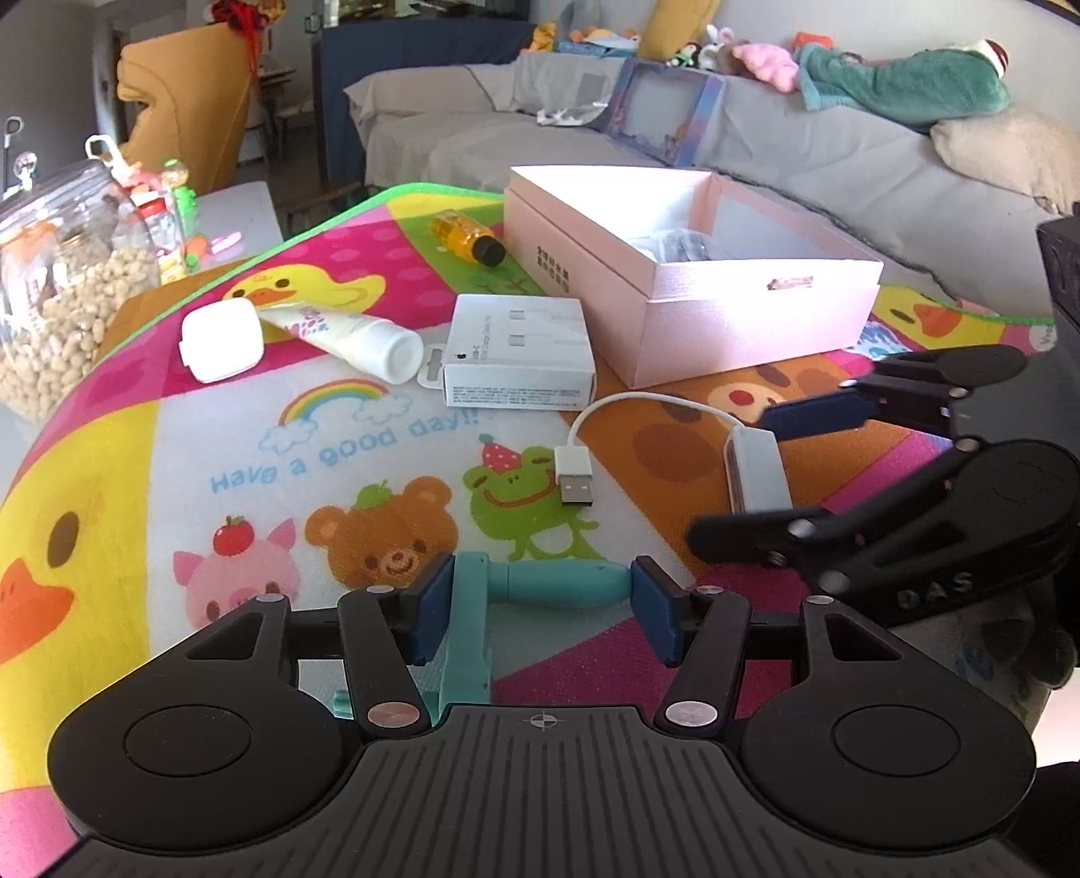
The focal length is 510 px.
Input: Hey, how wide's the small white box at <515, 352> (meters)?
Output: 0.067 meters
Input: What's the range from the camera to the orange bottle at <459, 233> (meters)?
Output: 0.348 meters
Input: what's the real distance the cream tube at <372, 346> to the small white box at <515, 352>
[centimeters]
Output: 6.7 centimeters
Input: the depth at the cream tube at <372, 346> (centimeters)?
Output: 22.5 centimeters
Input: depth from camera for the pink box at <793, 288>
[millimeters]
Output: 244 millimeters
